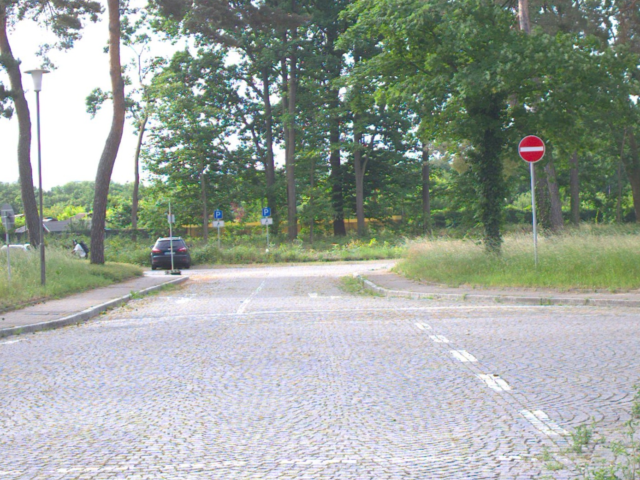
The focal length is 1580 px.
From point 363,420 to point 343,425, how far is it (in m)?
0.37

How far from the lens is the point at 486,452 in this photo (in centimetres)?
1041

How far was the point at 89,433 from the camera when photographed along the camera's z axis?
1198cm

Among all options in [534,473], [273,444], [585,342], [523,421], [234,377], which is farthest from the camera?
[585,342]

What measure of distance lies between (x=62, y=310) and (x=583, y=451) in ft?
73.5

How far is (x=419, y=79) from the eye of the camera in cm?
4075

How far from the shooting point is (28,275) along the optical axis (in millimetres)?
36609

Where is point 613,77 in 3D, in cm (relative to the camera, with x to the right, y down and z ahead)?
(704, -388, 3792)

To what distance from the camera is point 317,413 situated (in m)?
12.8

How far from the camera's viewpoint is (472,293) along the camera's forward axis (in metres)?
34.0

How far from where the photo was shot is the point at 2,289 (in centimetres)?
3294

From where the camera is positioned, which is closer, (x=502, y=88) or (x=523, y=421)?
(x=523, y=421)

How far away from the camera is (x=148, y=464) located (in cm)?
1013

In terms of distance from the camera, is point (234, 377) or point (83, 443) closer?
point (83, 443)

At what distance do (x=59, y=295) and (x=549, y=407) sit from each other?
25009 mm

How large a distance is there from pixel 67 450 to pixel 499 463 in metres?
3.07

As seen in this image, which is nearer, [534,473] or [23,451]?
[534,473]

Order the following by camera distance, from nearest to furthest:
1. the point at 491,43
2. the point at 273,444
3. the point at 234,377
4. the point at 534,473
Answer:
the point at 534,473
the point at 273,444
the point at 234,377
the point at 491,43

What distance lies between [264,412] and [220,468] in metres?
2.90

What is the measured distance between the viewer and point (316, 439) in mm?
11266

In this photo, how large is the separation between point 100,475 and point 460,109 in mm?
31898

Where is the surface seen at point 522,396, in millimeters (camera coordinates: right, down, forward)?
(1757, 1354, 13739)

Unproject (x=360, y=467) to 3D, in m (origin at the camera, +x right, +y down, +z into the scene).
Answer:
(0.25, 1.42, 9.89)
